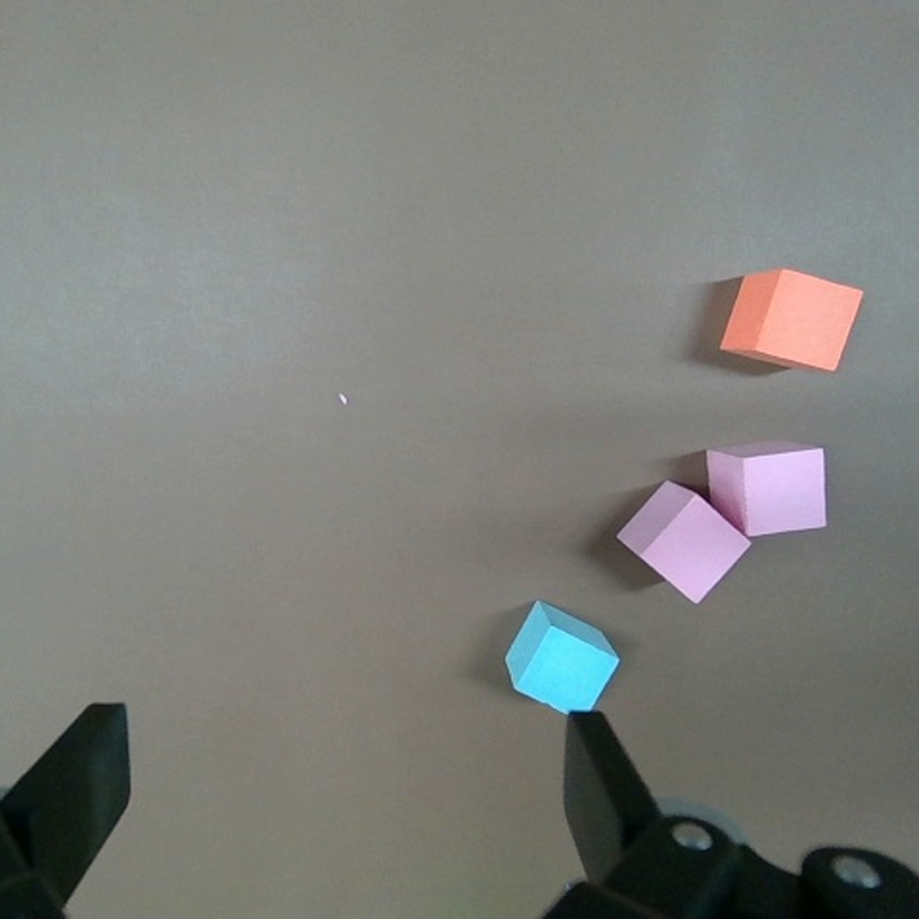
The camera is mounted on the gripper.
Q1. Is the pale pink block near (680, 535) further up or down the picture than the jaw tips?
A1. In the picture, the pale pink block near (680, 535) appears further up.

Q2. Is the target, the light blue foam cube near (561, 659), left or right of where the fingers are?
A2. Should be right.

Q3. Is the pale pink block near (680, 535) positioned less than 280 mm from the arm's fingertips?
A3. Nope

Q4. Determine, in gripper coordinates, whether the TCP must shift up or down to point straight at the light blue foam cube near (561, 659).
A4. It's down.

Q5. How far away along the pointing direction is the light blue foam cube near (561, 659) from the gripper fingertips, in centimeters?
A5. Roughly 39.3 cm.

